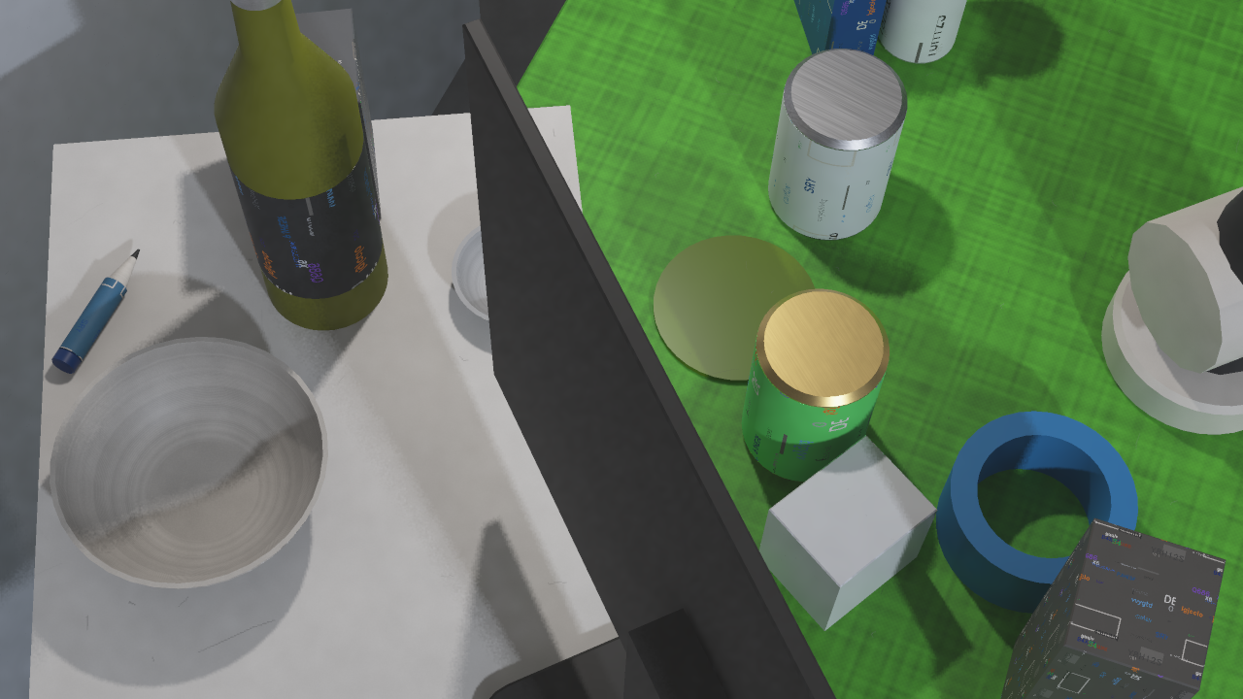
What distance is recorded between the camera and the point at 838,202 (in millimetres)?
1127

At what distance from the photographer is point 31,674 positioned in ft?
3.365

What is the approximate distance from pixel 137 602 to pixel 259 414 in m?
0.129

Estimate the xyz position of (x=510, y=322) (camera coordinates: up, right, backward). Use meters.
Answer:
(0.013, -0.055, -0.906)

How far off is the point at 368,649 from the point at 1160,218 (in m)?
0.510

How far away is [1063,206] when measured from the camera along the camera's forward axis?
1187mm

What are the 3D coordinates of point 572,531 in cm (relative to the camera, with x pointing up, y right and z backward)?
(-9.6, -2.6, -96.7)

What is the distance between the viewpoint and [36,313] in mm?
1474

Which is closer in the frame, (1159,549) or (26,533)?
(1159,549)

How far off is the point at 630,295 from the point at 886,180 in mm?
174

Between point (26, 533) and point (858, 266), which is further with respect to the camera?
point (26, 533)

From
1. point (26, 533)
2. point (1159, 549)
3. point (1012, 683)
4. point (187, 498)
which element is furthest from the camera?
point (26, 533)

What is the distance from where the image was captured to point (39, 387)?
5.011 ft

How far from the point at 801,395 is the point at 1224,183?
0.381 metres

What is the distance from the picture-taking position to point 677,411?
0.665 metres

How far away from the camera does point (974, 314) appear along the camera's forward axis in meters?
1.148

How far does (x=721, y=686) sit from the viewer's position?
742mm
